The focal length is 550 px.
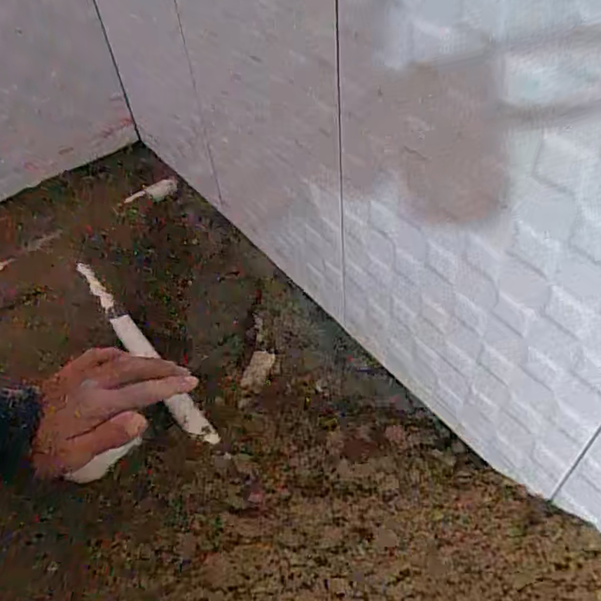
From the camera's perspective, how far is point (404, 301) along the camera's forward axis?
46.5cm

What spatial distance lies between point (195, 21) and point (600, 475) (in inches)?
19.02

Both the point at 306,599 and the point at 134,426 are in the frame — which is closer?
the point at 306,599

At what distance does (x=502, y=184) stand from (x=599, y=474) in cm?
20.7

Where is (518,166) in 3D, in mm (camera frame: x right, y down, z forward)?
(117, -72, 295)

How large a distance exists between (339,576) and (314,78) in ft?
1.24

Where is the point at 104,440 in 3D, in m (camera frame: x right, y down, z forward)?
(-0.170, 0.121, 0.477)

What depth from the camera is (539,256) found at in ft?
1.03

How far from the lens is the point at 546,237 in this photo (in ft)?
0.99

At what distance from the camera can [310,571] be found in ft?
1.33

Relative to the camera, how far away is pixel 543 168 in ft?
0.92

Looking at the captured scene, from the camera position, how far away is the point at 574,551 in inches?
15.58

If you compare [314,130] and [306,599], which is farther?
[314,130]

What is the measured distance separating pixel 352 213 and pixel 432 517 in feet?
0.84

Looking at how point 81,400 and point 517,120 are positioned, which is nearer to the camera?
point 517,120

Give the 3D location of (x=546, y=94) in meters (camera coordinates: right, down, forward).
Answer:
(0.117, -0.099, 0.263)

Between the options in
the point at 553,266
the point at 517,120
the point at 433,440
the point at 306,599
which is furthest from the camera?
the point at 433,440

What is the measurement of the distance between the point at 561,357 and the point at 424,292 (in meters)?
0.12

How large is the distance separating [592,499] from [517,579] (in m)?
0.08

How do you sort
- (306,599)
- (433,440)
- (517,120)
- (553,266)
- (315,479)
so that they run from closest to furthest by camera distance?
(517,120)
(553,266)
(306,599)
(315,479)
(433,440)

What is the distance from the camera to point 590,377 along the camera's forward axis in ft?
1.08

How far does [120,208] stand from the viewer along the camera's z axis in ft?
2.66

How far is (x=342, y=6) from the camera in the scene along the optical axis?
1.208 feet
